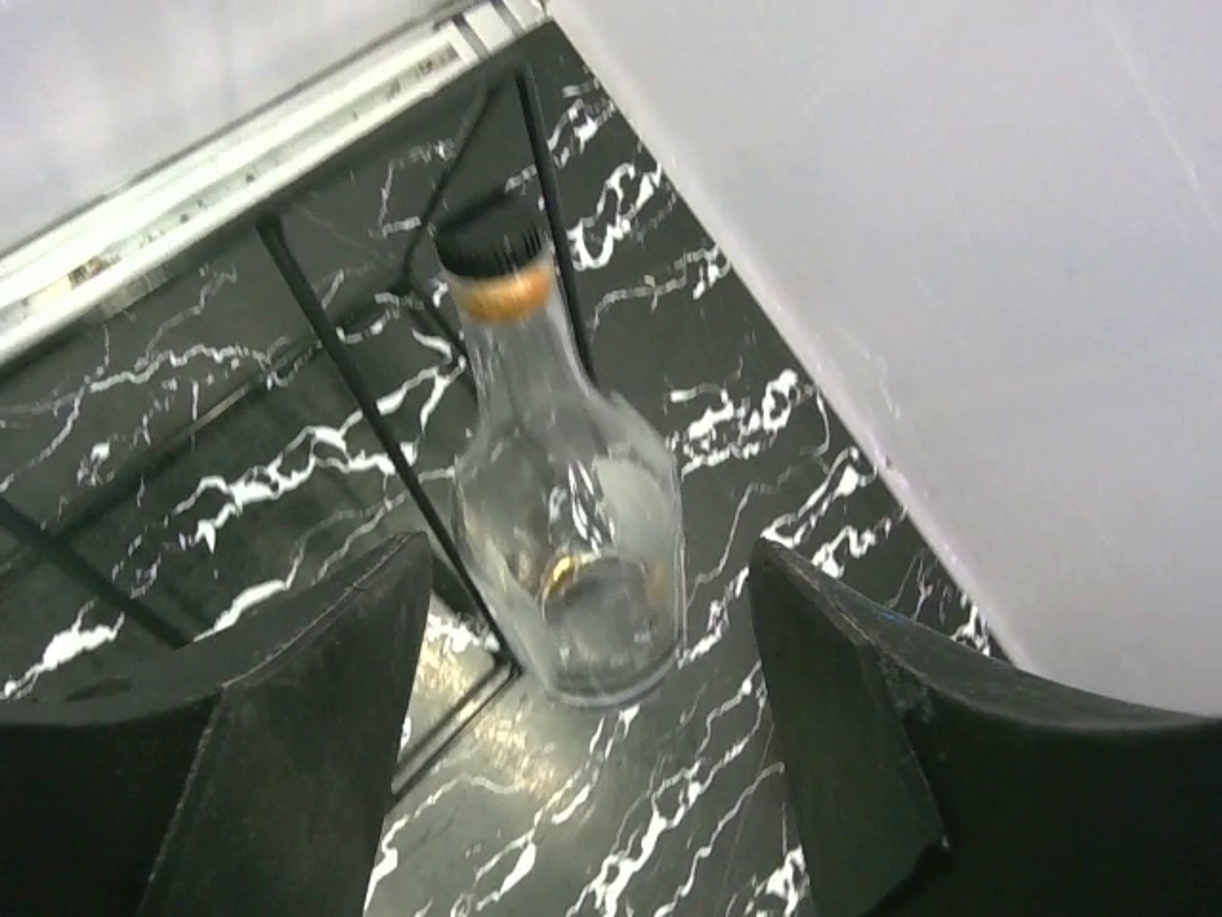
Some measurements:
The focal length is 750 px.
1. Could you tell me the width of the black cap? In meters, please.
0.028 metres
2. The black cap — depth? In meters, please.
0.186 metres
